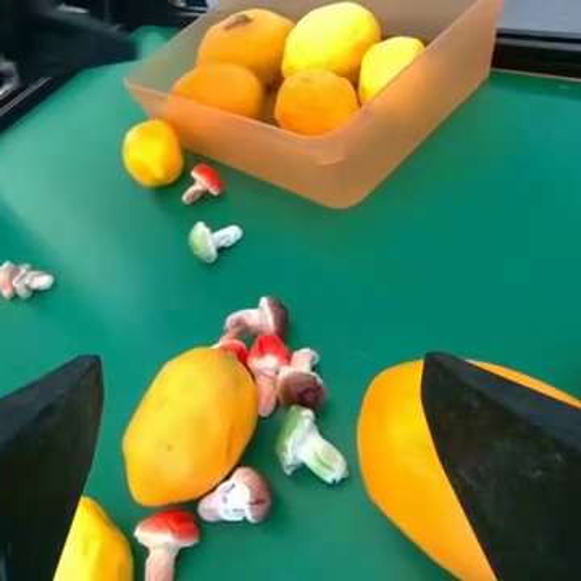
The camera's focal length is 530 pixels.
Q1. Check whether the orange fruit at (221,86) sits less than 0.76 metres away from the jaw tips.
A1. Yes.

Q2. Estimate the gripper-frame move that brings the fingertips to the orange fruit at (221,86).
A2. Left by 0.009 metres, then up by 0.058 metres, then forward by 0.348 metres.

